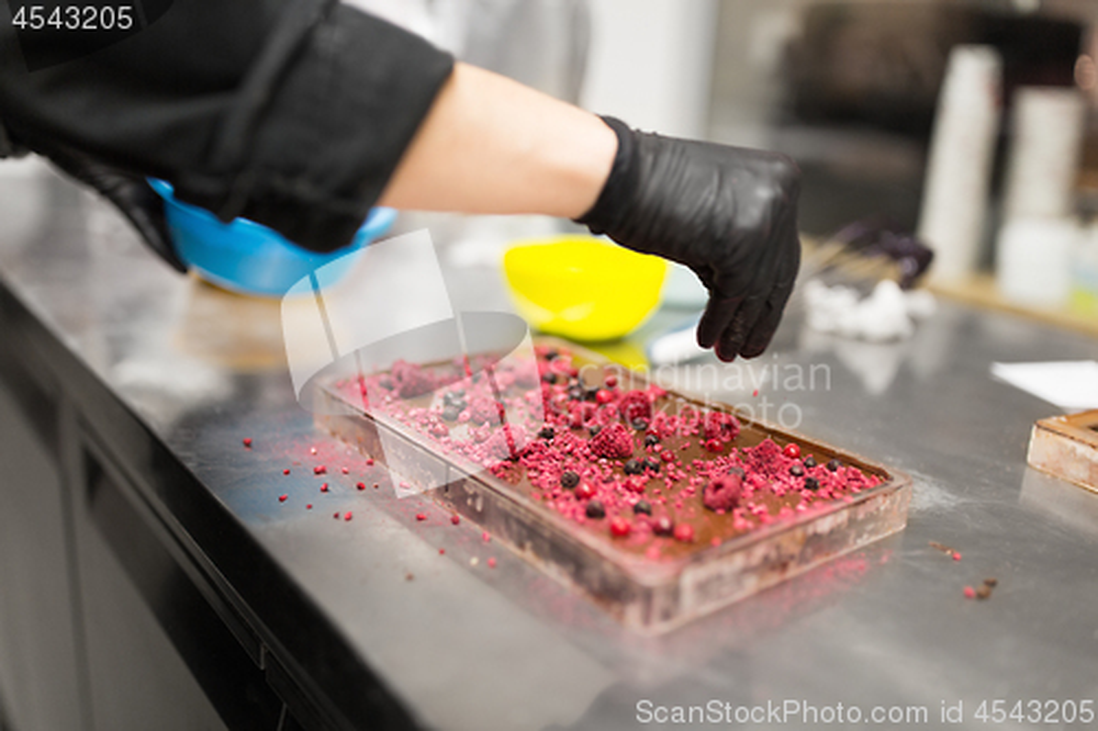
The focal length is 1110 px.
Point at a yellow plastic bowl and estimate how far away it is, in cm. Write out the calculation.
Position in the image: (583, 286)
Endpoints: (508, 277), (657, 295)
Span in the image = sqrt((657 - 508)^2 + (295 - 277)^2) = 150 px
Physical span: about 11.2 cm
Distance from the camera = focal length * physical span / span in the image = 1110 * 11.2 / 150 = 82.9 cm
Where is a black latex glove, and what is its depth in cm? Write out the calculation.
Position in the image: (710, 227)
Endpoints: (609, 117), (782, 308)
Span in the image = sqrt((782 - 609)^2 + (308 - 117)^2) = 258 px
Physical span: about 13.7 cm
Distance from the camera = focal length * physical span / span in the image = 1110 * 13.7 / 258 = 58.9 cm
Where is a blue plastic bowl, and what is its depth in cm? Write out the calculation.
Position in the image: (255, 249)
Endpoints: (172, 240), (356, 260)
Span in the image = sqrt((356 - 172)^2 + (260 - 240)^2) = 185 px
Physical span: about 14.6 cm
Distance from the camera = focal length * physical span / span in the image = 1110 * 14.6 / 185 = 87.6 cm
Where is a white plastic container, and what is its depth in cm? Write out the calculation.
Position in the image: (960, 161)
Endpoints: (947, 279), (976, 47)
Span in the image = sqrt((976 - 947)^2 + (279 - 47)^2) = 234 px
Physical span: about 25.2 cm
Distance from the camera = focal length * physical span / span in the image = 1110 * 25.2 / 234 = 119.5 cm
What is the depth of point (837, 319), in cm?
91.2
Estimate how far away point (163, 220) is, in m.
0.880
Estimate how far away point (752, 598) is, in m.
0.533
